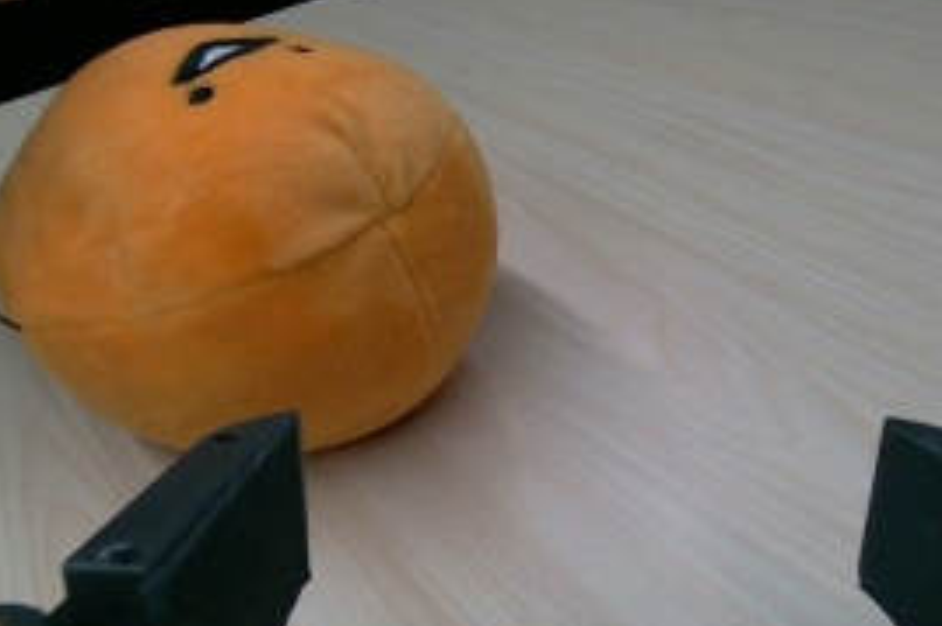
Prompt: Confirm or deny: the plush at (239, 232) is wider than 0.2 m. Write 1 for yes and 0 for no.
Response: 0

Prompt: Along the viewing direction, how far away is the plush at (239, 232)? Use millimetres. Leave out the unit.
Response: 159

